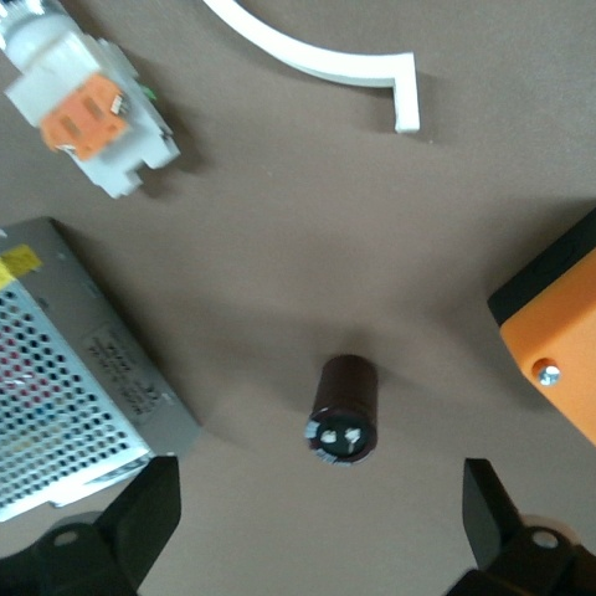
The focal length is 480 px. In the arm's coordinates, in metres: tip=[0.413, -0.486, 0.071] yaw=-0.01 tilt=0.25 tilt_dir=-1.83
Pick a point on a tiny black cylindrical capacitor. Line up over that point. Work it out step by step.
Tiny black cylindrical capacitor: pixel (345, 409)
Going straight down, the gripper lands at: (330, 433)
Error right in the image ~ 0.007 m
Error up in the image ~ 0.011 m
Image right, in the arm's axes = (cos(yaw), sin(yaw)) = (cos(-0.01), sin(-0.01)) = (1.000, -0.010)
Image up, in the arm's axes = (-sin(yaw), cos(yaw)) = (0.010, 1.000)
Move = error right * image right + error up * image up = 0.007 * (1.000, -0.010) + 0.011 * (0.010, 1.000) = (0.007, 0.011) m
Target = tip + move = (0.413, -0.486) + (0.007, 0.011) = (0.420, -0.475) m
Length of the move = sqrt(0.007**2 + 0.011**2) = 0.013 m
Lined up already (within 0.02 m)? 0.013 < 0.02, so yes
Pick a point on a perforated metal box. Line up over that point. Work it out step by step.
Perforated metal box: pixel (37, 360)
Going straight down, the gripper lands at: (330, 433)
Error right in the image ~ -0.124 m
Error up in the image ~ 0.027 m
Image right, in the arm's axes = (cos(yaw), sin(yaw)) = (cos(-0.01), sin(-0.01)) = (1.000, -0.010)
Image up, in the arm's axes = (-sin(yaw), cos(yaw)) = (0.010, 1.000)
Move = error right * image right + error up * image up = -0.124 * (1.000, -0.010) + 0.027 * (0.010, 1.000) = (-0.124, 0.028) m
Target = tip + move = (0.413, -0.486) + (-0.124, 0.028) = (0.289, -0.458) m
Length of the move = sqrt((-0.124)**2 + 0.028**2) = 0.127 m
Lined up already (within 0.02 m)? 0.127 >= 0.02, so no
